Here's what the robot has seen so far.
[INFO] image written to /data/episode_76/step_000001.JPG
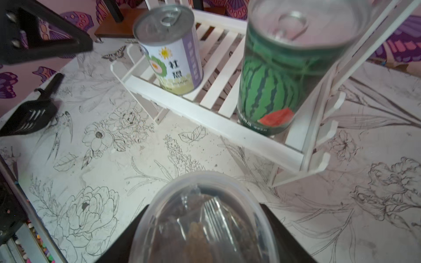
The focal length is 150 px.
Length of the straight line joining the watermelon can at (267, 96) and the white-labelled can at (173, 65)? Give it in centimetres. About 12.1 cm.
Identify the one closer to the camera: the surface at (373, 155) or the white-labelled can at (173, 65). The white-labelled can at (173, 65).
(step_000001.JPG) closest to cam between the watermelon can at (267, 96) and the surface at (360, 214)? The watermelon can at (267, 96).
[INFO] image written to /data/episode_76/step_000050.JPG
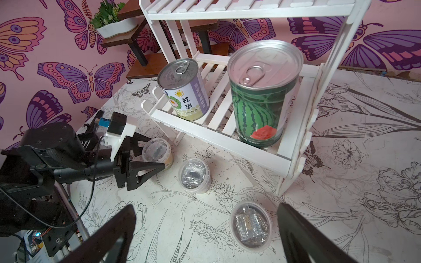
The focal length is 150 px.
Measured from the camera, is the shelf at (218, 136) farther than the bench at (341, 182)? Nope.
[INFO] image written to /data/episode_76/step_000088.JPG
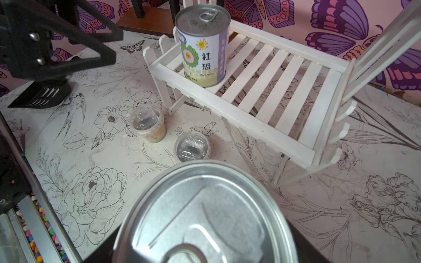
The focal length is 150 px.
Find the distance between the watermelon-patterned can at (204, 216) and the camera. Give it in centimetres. About 6.9 cm.
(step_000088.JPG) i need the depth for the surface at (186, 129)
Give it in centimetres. About 36.7 cm.
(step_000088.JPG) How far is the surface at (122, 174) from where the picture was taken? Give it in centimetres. About 32.2 cm.
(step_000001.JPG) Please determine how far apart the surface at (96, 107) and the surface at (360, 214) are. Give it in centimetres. About 62.9 cm.
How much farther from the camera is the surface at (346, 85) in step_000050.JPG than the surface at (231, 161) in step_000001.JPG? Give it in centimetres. 8.3 cm.
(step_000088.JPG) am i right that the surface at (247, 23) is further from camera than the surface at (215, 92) Yep.
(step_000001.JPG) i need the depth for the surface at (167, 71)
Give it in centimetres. About 19.4 cm.
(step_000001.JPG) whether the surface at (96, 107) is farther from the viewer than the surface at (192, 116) Yep.
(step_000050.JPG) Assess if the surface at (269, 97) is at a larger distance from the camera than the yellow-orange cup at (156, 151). Nope.
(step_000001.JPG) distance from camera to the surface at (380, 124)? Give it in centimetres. About 30.9 cm.
